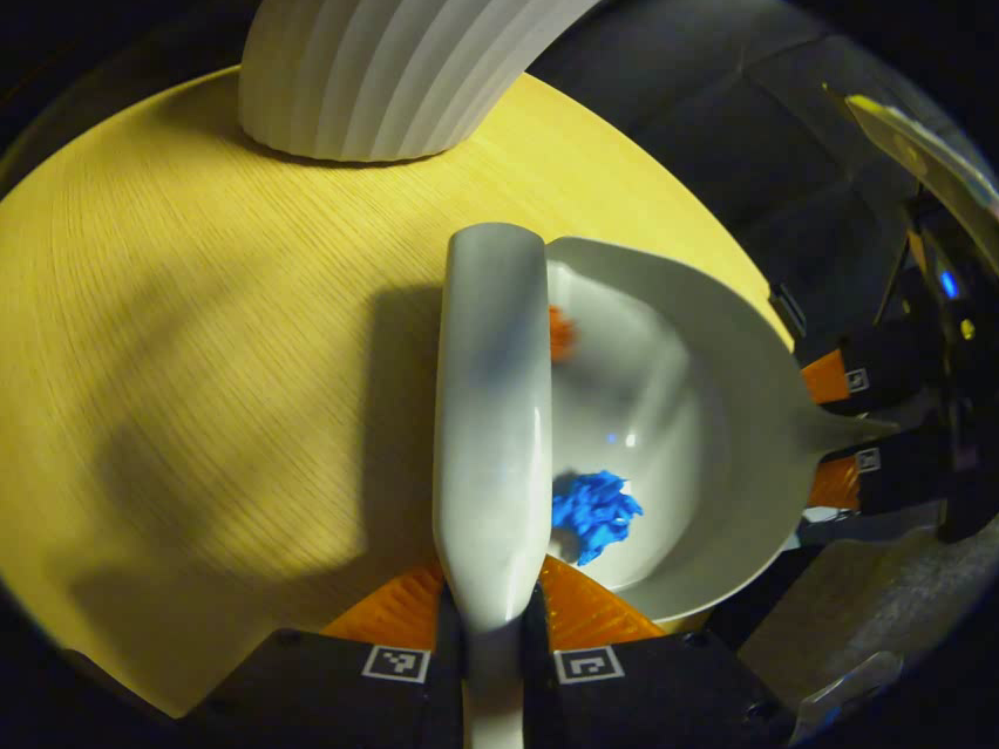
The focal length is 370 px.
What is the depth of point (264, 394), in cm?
14.3
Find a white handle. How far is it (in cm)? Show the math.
Location: (495, 310)
Edge pixels: (435, 512), (549, 512)
Size in the image = 549 - 435 = 114 px
Real size ≈ 3.1 cm
Distance = focal length × real size / size in the image = 370 × 3.1 / 114 = 10.1 cm
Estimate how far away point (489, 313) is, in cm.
11.1
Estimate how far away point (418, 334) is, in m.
0.172
